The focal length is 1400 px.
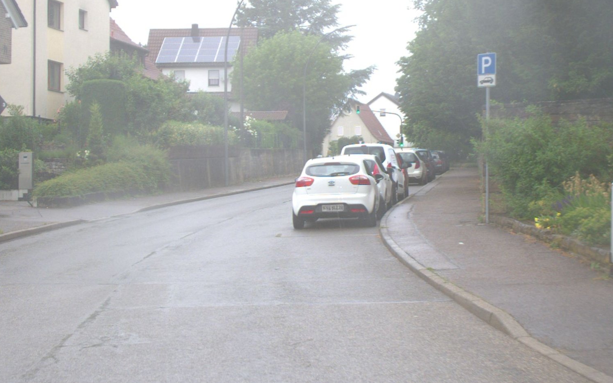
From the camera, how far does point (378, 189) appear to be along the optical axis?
93.8 feet

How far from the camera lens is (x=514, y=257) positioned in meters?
18.6

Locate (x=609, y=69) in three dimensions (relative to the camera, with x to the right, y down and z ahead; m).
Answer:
(6.05, -2.41, 28.00)

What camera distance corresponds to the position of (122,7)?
69679 millimetres

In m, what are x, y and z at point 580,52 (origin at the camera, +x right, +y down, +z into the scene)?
(5.53, -2.79, 28.18)

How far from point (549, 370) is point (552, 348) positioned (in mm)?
928

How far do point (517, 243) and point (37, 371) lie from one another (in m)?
11.3

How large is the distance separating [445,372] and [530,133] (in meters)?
14.0

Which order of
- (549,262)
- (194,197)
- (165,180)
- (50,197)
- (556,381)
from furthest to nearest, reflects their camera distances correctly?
1. (165,180)
2. (194,197)
3. (50,197)
4. (549,262)
5. (556,381)

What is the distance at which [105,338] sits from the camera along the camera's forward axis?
12230 mm

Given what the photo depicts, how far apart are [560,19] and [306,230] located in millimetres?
6602

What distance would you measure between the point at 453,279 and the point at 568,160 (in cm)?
779

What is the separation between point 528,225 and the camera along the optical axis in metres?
23.0

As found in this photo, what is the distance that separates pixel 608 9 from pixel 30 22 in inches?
1194

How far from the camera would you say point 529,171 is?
946 inches

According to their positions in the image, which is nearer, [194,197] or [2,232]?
[2,232]

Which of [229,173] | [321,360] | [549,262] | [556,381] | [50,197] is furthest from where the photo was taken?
[229,173]

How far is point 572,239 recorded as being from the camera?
1920 cm

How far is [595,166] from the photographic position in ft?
76.9

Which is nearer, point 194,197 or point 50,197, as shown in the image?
point 50,197

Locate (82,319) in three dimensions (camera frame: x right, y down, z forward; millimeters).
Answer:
(-2156, 1223, 13477)

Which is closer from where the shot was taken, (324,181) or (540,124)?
(540,124)

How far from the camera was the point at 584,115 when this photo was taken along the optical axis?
83.1 ft
